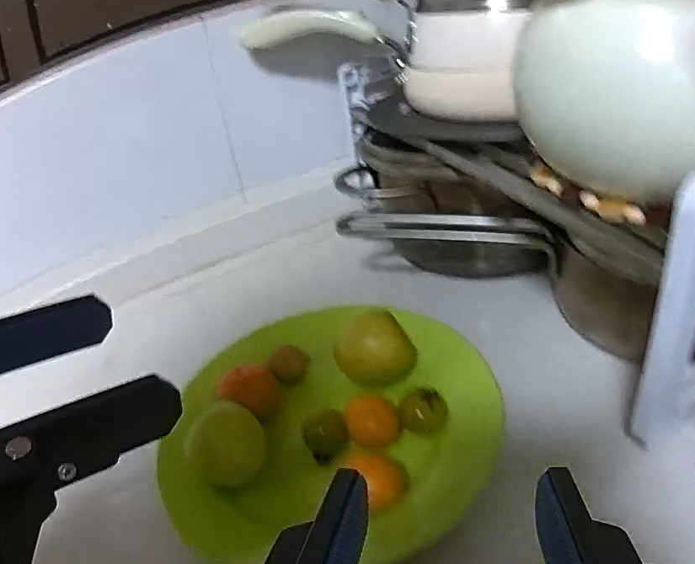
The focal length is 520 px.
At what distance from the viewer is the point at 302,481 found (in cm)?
28.9

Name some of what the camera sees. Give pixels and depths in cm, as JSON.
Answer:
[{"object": "lime-green plate", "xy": [452, 360], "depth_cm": 33.0}]

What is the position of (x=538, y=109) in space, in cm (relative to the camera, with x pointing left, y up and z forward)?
(-9.6, 9.3, 24.9)

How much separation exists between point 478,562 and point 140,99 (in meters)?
0.475

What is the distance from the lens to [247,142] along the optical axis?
0.517 m

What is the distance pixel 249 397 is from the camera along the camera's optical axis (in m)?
0.317

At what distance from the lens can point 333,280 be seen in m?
0.475

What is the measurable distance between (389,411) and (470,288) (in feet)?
0.567

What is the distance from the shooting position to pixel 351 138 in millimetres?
552

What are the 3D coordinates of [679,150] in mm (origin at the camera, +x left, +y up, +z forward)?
(-145, 65, 195)

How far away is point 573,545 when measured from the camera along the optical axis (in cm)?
7.6

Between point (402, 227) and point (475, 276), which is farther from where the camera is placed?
point (475, 276)

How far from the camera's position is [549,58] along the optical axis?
227 mm

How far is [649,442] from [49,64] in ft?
2.042

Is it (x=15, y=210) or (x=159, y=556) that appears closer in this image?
(x=159, y=556)

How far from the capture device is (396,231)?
1.266 feet

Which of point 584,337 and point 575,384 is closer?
point 575,384

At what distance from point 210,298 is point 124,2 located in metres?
0.329
